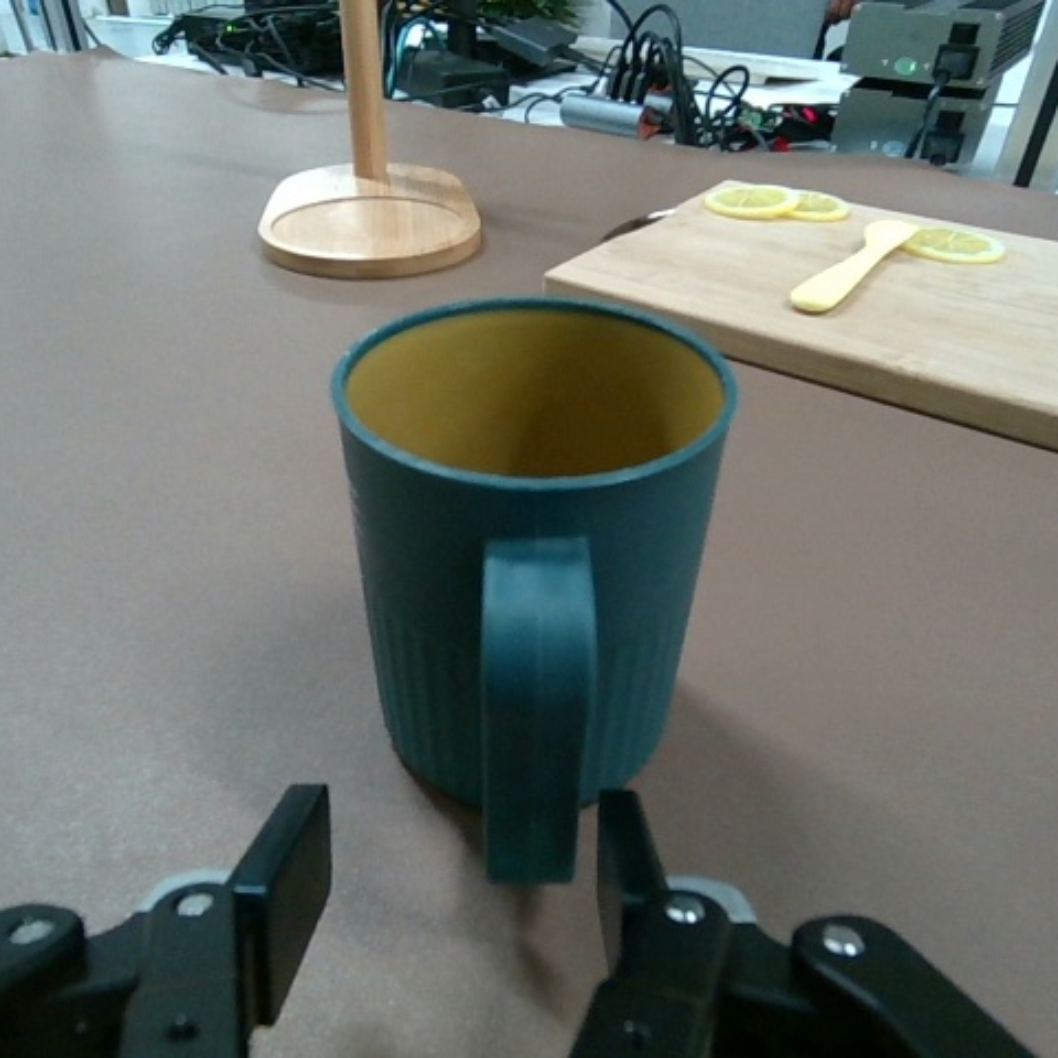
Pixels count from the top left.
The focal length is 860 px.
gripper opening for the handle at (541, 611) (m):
0.017
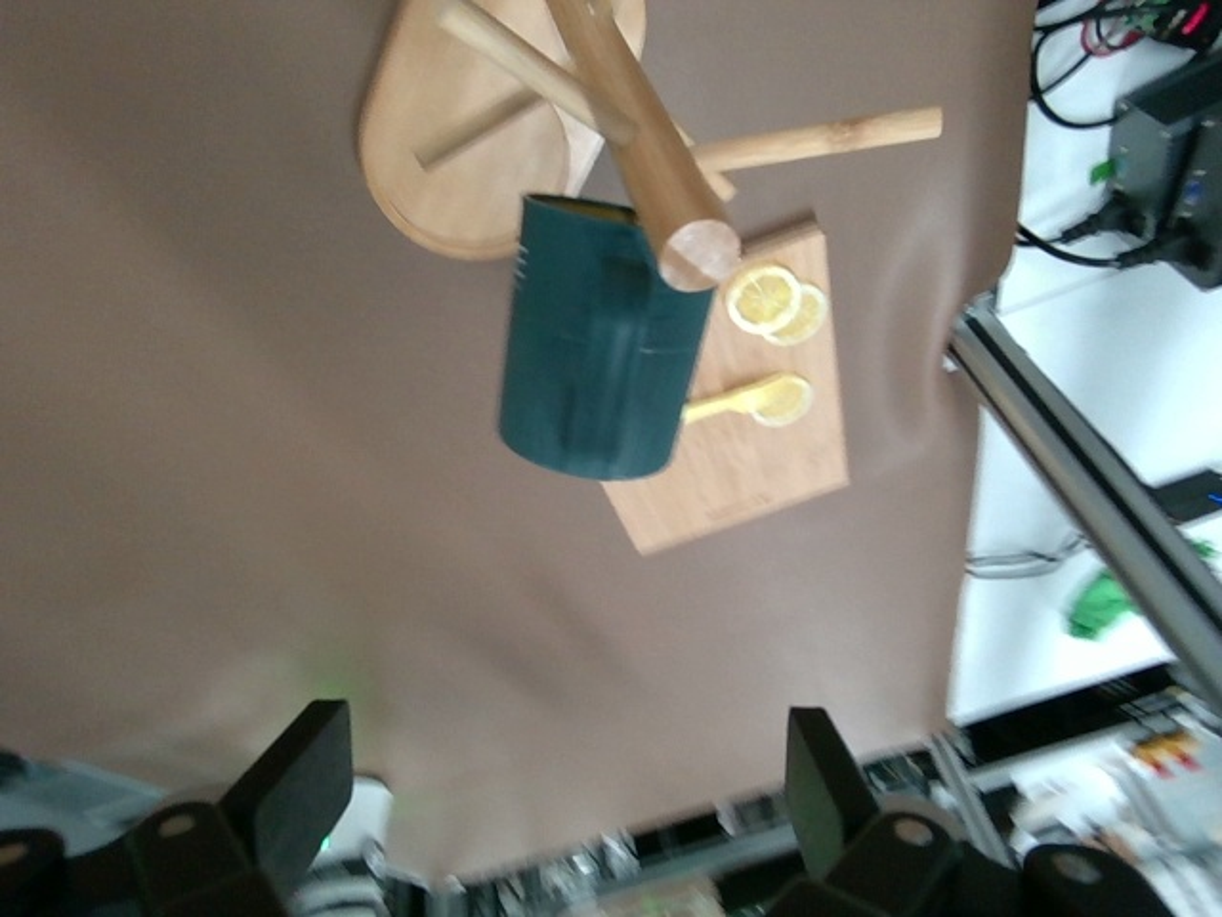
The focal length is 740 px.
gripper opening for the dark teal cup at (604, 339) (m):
0.069
